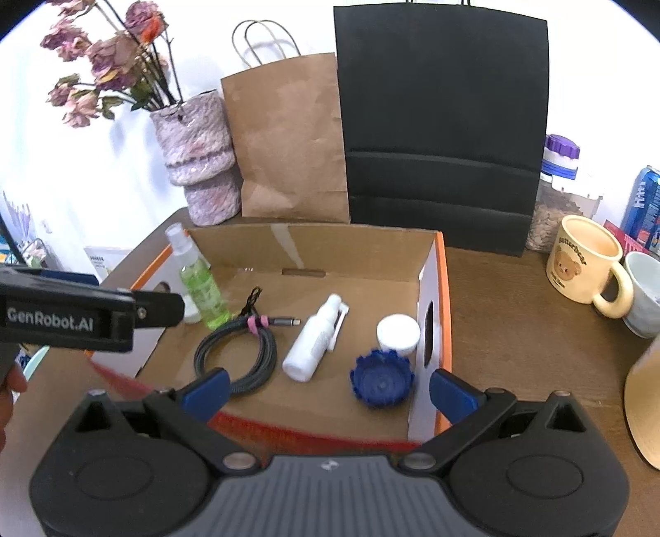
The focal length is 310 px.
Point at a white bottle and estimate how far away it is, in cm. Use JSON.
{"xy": [317, 338], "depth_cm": 28.0}
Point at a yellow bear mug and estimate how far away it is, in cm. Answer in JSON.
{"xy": [585, 254], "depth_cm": 25.9}
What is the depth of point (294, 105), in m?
0.383
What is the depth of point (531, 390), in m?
0.235
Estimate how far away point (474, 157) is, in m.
0.313
